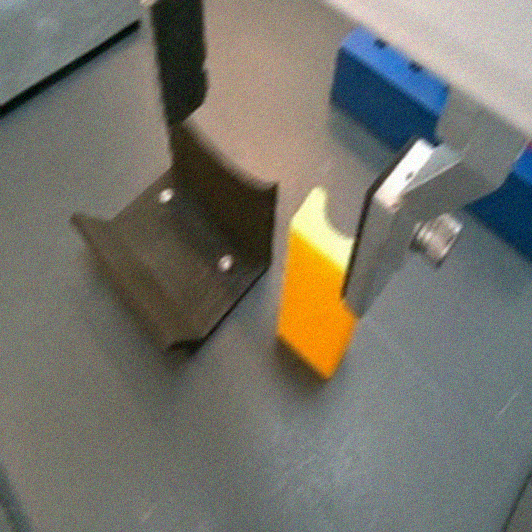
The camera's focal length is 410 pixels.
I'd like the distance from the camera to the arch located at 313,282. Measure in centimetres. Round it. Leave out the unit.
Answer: 25
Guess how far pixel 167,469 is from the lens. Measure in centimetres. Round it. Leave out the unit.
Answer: 27
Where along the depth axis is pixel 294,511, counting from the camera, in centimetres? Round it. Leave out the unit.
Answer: 27
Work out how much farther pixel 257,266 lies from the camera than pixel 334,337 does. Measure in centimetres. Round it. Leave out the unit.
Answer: 7
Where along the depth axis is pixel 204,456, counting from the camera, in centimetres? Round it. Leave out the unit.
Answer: 28
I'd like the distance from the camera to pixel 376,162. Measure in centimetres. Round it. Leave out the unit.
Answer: 40
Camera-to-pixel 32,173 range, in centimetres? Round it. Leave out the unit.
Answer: 38
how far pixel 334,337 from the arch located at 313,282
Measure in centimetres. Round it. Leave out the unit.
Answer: 4
